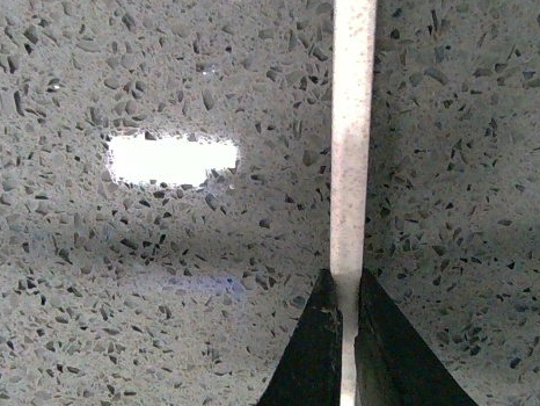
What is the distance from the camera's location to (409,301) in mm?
103

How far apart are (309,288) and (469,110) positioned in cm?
5.0

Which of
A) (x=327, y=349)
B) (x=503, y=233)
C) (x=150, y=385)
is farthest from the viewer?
(x=150, y=385)

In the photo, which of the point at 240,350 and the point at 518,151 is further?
the point at 240,350

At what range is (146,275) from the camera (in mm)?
106

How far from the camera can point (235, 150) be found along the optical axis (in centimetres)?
9.4

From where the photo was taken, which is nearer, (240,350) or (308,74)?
(308,74)

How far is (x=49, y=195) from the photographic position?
0.101 m

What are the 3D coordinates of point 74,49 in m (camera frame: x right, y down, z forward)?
(-0.038, -0.030, 0.089)

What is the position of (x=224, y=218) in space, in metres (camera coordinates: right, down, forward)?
(-0.010, 0.003, 0.099)

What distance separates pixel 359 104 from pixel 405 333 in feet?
0.132

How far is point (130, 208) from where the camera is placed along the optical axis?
100 millimetres

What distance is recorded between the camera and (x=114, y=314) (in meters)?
0.111

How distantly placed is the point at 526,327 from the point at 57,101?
11.3cm

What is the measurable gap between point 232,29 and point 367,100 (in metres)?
0.029

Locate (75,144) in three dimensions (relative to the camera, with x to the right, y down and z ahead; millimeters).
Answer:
(-40, -12, 96)

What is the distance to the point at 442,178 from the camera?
9.2 centimetres

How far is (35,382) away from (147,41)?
9.0cm

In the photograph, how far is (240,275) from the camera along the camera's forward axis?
10.4cm

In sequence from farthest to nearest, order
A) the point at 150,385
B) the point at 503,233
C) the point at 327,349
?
the point at 150,385
the point at 503,233
the point at 327,349

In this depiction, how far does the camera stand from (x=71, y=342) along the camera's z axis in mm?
115

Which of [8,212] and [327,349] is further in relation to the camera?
[8,212]

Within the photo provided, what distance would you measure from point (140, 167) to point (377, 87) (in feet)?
0.166
